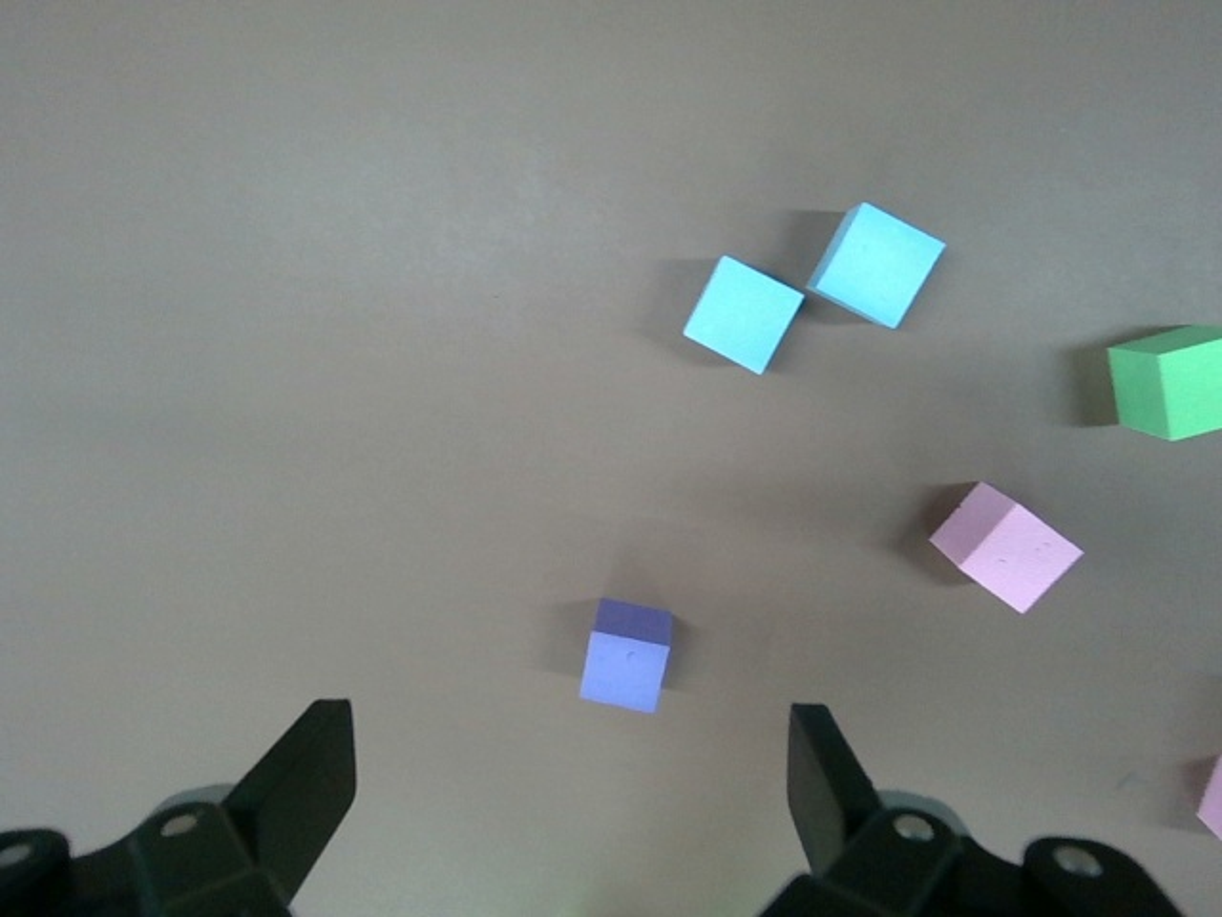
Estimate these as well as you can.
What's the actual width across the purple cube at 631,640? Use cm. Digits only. 5.8
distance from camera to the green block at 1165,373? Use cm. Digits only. 48.0
